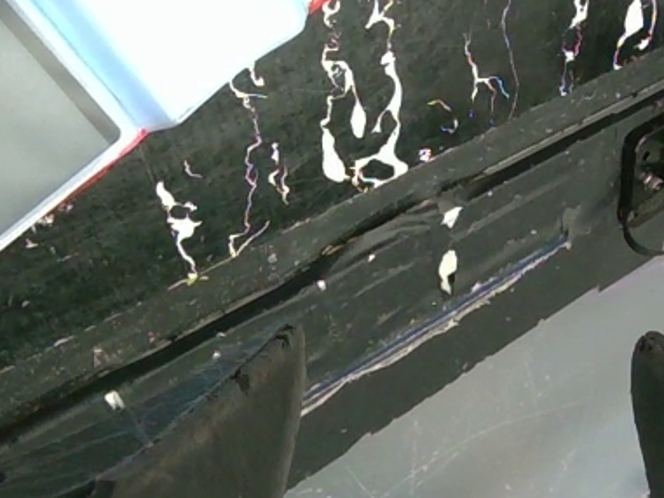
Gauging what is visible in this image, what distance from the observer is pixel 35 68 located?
0.227 m

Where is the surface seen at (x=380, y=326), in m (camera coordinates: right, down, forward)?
(0.026, 0.039, 0.384)

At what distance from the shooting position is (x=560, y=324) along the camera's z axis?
1.551 ft

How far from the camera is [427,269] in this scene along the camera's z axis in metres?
0.380

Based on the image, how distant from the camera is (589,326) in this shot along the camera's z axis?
0.497 m

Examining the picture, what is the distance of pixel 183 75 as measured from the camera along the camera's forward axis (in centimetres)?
24.9

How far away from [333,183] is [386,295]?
7.9cm

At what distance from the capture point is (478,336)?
428 mm

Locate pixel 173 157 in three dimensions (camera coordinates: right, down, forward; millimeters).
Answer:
(-53, -32, 275)

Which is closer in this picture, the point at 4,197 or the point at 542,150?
the point at 4,197

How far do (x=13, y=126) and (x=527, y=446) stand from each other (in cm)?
42.3

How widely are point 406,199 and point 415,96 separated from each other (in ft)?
0.175

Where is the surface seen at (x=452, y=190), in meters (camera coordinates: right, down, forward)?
(0.059, -0.028, 0.362)

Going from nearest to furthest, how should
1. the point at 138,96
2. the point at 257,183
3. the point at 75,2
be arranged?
the point at 75,2 < the point at 138,96 < the point at 257,183

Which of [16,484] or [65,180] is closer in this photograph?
[16,484]

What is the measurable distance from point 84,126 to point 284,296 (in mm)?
125

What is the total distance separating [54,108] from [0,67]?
0.059 feet

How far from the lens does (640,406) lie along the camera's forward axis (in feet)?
0.434

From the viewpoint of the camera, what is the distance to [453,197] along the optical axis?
36.4 cm

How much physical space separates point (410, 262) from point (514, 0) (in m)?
0.132

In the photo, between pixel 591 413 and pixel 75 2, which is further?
pixel 591 413

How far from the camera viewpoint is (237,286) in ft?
1.062

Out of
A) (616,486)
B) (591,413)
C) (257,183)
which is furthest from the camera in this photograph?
(616,486)
